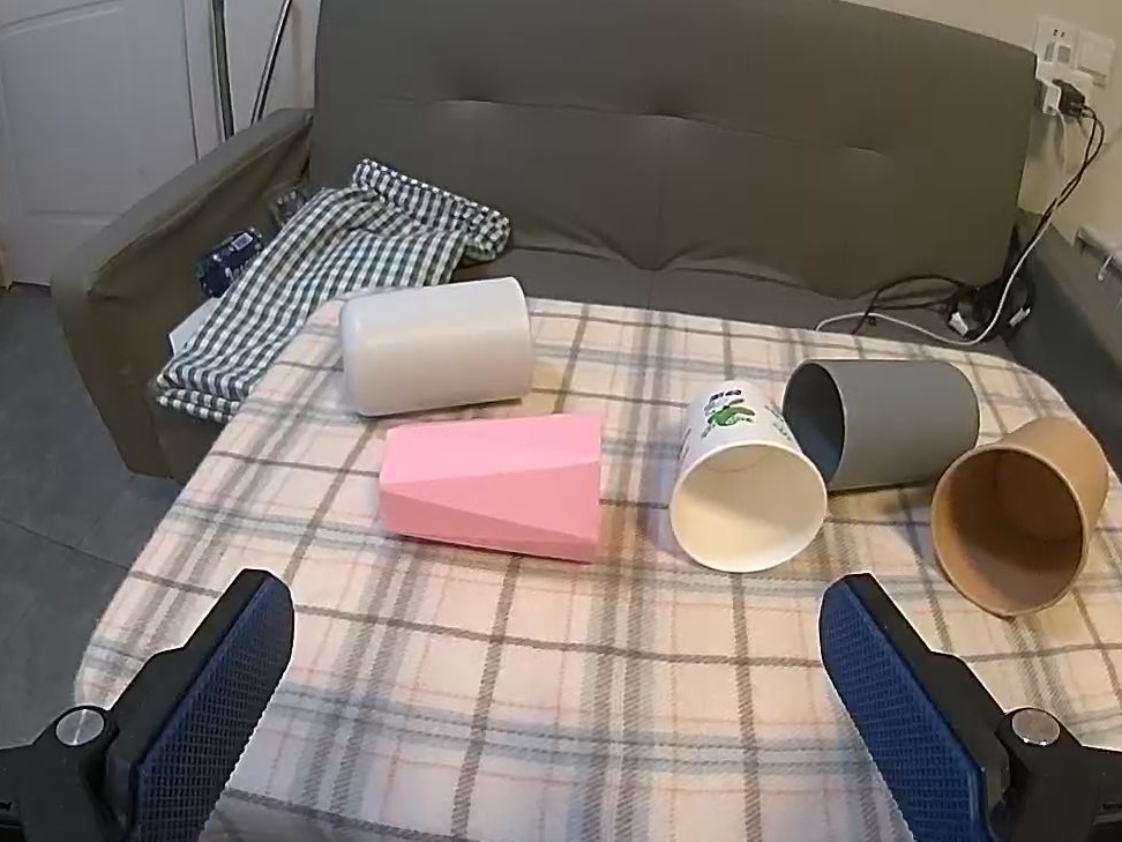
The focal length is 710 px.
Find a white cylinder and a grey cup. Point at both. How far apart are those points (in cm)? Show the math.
White cylinder: at (417, 347), depth ≈ 37.6 cm
Grey cup: at (872, 424), depth ≈ 33.7 cm
Gap across the image ≈ 23.9 cm
Depth gap = 37.6 - 33.7 = 3.9 cm
Distance = √(gap across the image² + depth gap²) = √(23.9² + 3.9²) = 24.2 cm
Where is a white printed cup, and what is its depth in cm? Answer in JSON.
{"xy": [750, 492], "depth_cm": 31.2}
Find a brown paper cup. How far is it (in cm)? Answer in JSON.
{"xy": [1014, 508], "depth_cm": 35.0}
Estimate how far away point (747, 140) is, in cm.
98.5
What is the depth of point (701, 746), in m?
0.25
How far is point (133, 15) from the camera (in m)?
1.14
